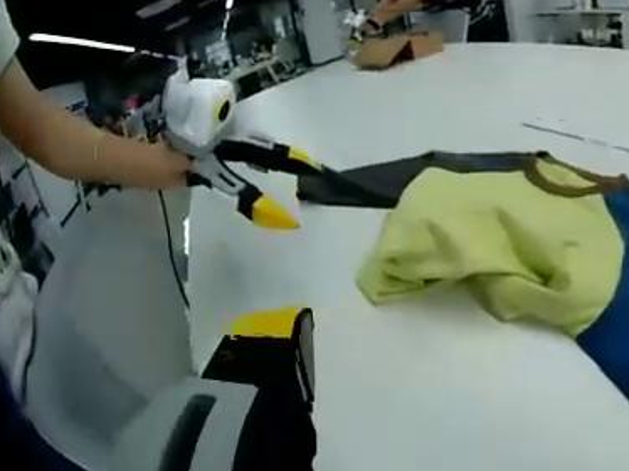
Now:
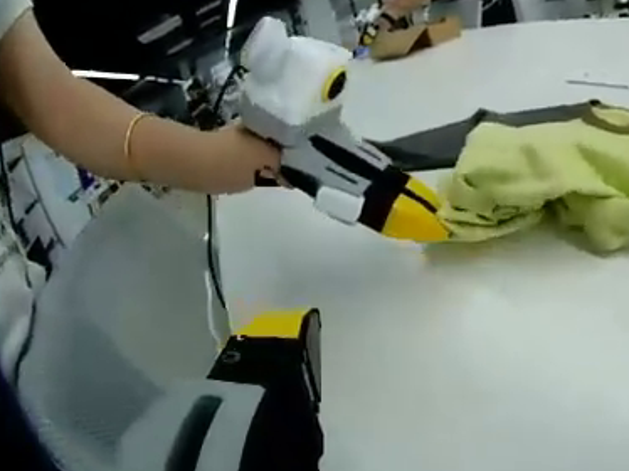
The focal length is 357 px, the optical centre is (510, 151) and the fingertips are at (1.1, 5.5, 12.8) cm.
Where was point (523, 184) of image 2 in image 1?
[439, 248]
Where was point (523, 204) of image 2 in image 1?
[435, 268]
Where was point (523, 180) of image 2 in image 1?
[439, 244]
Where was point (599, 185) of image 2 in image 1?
[505, 261]
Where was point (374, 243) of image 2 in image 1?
[315, 279]
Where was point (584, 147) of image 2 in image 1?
[504, 214]
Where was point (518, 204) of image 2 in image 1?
[431, 267]
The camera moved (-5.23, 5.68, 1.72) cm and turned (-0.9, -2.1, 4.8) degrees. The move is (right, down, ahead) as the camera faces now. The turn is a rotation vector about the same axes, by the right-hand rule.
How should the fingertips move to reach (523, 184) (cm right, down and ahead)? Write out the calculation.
Same point in image 1: (439, 248)
Lens distortion: too large to triangulate
Estimated depth ≈ 24.8 cm
Right of the camera = (x - centre x) · depth / focal length = (523 - 510) · 24.8 / 357 = 0.9 cm
Down from the camera = (y - centre y) · depth / focal length = (184 - 151) · 24.8 / 357 = 2.3 cm
Offset = (right, down, depth) - fingertips = (0.9, 2.3, 24.8) - (1.1, 5.5, 12.8) = (-0.2, -3.2, 12.0) cm
Would closing now pinch that exact spot? no
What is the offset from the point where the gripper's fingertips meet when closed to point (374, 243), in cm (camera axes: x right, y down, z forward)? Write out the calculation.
Same point in image 1: (315, 279)
Lens distortion: too large to triangulate
Estimated depth ≈ 29.7 cm
Right of the camera ≈ -12.2 cm
Down from the camera ≈ 8.3 cm
Offset = (right, down, depth) - fingertips = (-12.2, 8.3, 29.7) - (1.1, 5.5, 12.8) = (-13.3, 2.8, 16.9) cm
Would closing now pinch that exact spot? no
